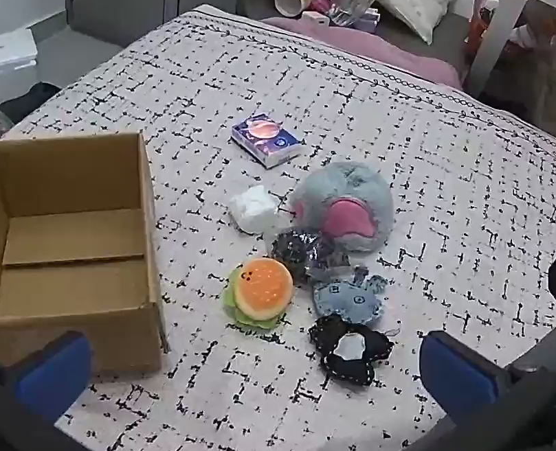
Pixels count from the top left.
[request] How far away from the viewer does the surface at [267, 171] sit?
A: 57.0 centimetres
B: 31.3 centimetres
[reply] A
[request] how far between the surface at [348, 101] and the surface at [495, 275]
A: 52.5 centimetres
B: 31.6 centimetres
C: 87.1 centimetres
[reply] B
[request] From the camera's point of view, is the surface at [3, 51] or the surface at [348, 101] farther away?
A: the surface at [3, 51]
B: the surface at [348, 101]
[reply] A
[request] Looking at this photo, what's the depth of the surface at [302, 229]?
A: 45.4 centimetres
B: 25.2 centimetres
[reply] A
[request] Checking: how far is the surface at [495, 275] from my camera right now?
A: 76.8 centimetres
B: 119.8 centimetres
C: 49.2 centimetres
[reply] C
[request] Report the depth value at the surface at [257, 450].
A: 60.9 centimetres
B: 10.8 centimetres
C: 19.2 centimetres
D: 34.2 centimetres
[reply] D
